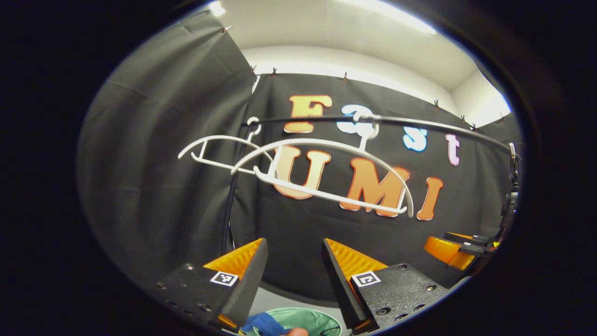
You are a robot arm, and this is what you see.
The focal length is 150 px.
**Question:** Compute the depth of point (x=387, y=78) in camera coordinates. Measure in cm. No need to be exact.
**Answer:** 106 centimetres

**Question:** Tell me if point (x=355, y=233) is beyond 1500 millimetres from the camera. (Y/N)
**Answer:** N

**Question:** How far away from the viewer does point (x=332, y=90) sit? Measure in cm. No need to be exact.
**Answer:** 83 centimetres

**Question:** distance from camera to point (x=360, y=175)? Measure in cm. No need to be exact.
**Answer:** 73 centimetres

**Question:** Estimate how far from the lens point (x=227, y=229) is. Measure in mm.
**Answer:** 420 millimetres

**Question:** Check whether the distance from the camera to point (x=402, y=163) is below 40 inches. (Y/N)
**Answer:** Y

